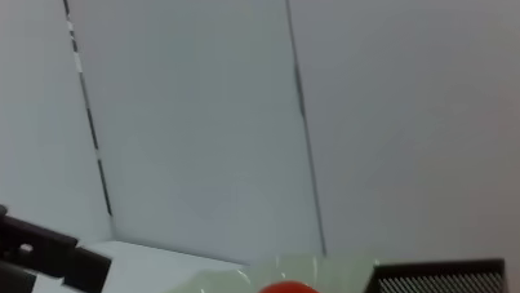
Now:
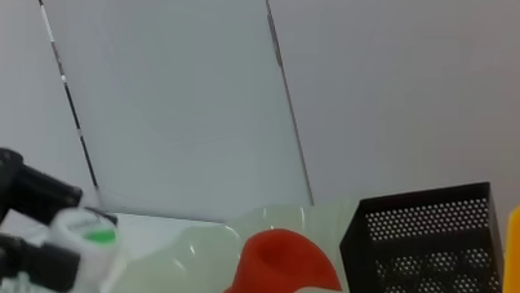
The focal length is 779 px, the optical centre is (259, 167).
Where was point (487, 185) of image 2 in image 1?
[501, 262]
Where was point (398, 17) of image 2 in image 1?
[421, 80]
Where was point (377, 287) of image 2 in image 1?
out of view
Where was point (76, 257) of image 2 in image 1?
moved
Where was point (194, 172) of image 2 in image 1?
[209, 211]
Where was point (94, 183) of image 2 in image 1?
[109, 212]
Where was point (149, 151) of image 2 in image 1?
[166, 186]
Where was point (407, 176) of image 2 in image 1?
[420, 235]
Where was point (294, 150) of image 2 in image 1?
[310, 199]
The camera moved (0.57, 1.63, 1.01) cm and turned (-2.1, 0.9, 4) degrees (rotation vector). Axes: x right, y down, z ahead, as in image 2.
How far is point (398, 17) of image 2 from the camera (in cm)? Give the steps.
Same point in image 1: (421, 80)
Lens distortion: small
With the camera's turn undone = (421, 80) rotated by (2.1, -0.9, -4) degrees = (402, 41)
Shift in y = 41 − 17 = 24 px
Pixels from centre = 41 − 167 = -126 px
Depth = (focal length × move down − pixels from centre × move ahead) / shift = (779 × 1.63 − (-126) × 1.01) / 24 = (1269.77 − (-127.26)) / 24 = 1397.03 / 24 = 58.2 cm
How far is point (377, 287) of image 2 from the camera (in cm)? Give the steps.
Same point in image 1: out of view, so can't triangulate
Depth ≈ 37.8 cm
